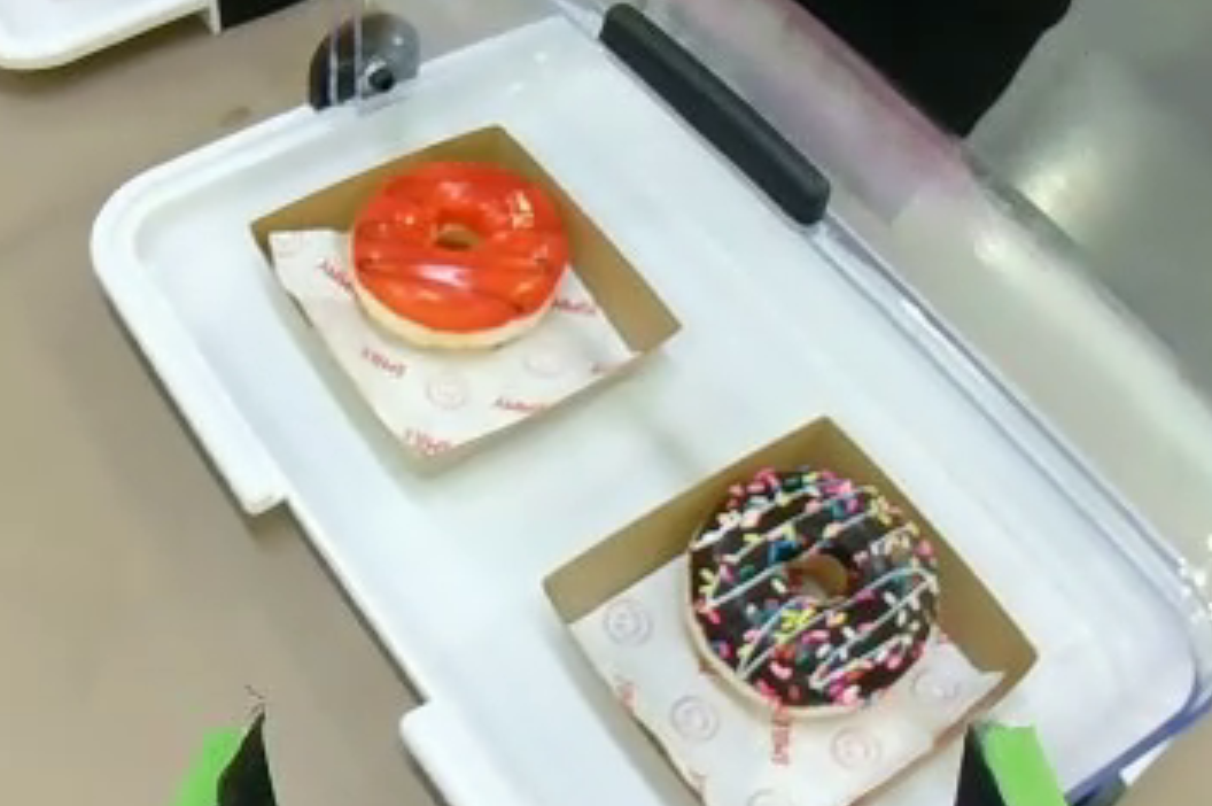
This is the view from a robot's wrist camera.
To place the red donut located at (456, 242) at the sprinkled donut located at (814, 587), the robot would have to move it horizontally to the right in the image.
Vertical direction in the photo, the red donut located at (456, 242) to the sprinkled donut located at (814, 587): down.
